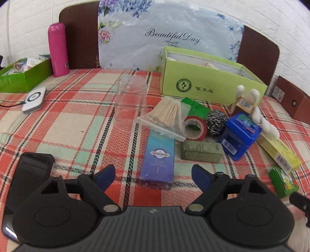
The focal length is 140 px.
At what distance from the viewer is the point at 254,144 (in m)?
0.245

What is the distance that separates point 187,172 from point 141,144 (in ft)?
0.270

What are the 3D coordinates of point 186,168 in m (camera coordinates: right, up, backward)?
(0.048, -0.053, -0.196)

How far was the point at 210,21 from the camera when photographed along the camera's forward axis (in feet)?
1.091

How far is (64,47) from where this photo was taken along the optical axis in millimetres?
357

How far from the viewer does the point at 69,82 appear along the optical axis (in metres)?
0.352

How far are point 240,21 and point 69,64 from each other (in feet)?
2.122

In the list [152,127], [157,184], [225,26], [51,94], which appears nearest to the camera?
[157,184]

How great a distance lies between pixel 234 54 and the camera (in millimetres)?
397

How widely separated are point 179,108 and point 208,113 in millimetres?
56

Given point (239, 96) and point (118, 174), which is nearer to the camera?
point (118, 174)

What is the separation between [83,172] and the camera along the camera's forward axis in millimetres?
170

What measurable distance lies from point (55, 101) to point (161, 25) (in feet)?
1.212

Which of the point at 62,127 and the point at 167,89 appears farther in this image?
the point at 167,89

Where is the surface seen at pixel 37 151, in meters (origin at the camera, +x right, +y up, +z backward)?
(-0.188, -0.033, -0.177)

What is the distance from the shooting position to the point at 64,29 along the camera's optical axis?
12.49 inches

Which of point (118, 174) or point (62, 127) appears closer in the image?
point (118, 174)

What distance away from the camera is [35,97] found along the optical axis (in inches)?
10.11

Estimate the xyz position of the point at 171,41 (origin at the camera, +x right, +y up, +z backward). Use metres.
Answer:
(0.060, 0.285, -0.391)

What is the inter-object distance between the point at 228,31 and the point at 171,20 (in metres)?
0.194

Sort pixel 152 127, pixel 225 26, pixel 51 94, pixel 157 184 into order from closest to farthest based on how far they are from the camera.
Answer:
pixel 157 184 → pixel 152 127 → pixel 51 94 → pixel 225 26

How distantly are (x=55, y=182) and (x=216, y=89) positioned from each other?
343 millimetres

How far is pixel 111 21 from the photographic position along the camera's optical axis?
343mm
